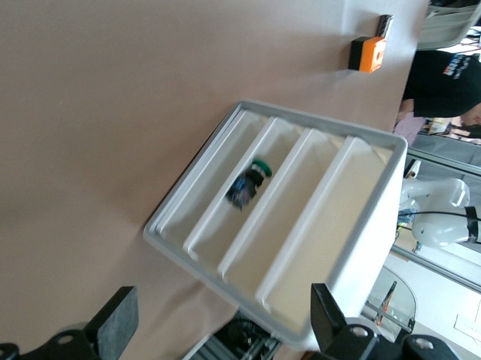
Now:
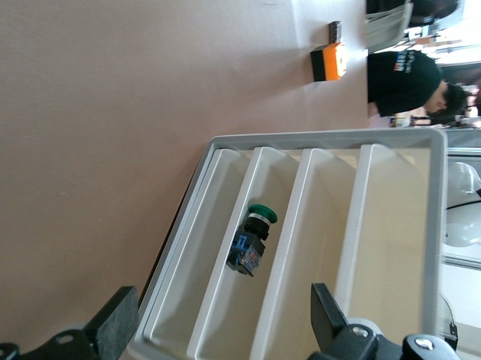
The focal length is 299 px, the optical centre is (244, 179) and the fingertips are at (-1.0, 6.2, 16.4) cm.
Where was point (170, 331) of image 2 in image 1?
[175, 231]
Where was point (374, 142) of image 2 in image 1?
[357, 136]
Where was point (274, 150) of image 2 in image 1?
[284, 122]
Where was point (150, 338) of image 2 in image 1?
[160, 232]
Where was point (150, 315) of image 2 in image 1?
[164, 216]
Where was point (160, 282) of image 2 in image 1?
[174, 197]
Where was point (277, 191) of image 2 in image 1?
[280, 154]
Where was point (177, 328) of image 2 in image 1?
[179, 231]
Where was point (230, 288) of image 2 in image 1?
[224, 214]
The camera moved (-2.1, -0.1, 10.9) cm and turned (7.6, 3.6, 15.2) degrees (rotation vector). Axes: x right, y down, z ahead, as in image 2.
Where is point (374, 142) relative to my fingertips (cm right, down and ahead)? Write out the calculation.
In image 1: (357, 136)
Lens distortion: small
With the camera's turn undone = (357, 136) rotated by (-7.6, -3.6, -15.2) degrees = (325, 151)
Disparity in x = 325 − 374 = -49 px
Pixels from centre = 325 − 244 = 81 px
Depth = (focal length × move right − pixels from centre × move ahead) / disparity = (299 × (-2.1) − 81 × 10.9) / (-49) = (-627.9 − 882.9) / (-49) = -1510.8 / (-49) = 30.8 cm
Right of the camera = (x − centre x) × depth / focal length = (374 − 244) × 30.8 / 299 = 13.4 cm
Down from the camera = (y − centre y) × depth / focal length = (142 − 179) × 30.8 / 299 = -3.8 cm
Offset = (right, down, depth) − fingertips = (13.4, -3.8, 30.8) − (-1.0, 6.2, 16.4) = (14.4, -10.0, 14.4) cm
Between the fingers? no
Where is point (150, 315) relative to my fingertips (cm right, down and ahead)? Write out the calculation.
In image 1: (164, 216)
Lens distortion: small
With the camera's turn undone = (164, 216) rotated by (-7.6, -3.6, -15.2) degrees = (160, 281)
Disparity in y = 281 − 315 = -34 px
Pixels from centre = 281 − 179 = 102 px
Depth = (focal length × move down − pixels from centre × move ahead) / disparity = (299 × (-0.1) − 102 × 10.9) / (-34) = (-29.9 − 1111.8) / (-34) = -1141.7 / (-34) = 33.6 cm
Right of the camera = (x − centre x) × depth / focal length = (150 − 244) × 33.6 / 299 = -10.6 cm
Down from the camera = (y − centre y) × depth / focal length = (315 − 179) × 33.6 / 299 = 15.3 cm
Offset = (right, down, depth) − fingertips = (-10.6, 15.3, 33.6) − (-1.0, 6.2, 16.4) = (-9.6, 9.1, 17.2) cm
Between the fingers? no
